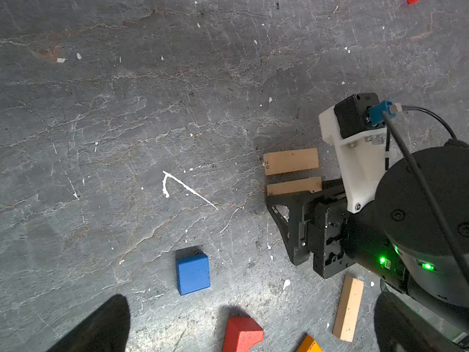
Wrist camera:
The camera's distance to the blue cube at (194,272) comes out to 0.25 meters.
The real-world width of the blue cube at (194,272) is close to 0.03 meters.
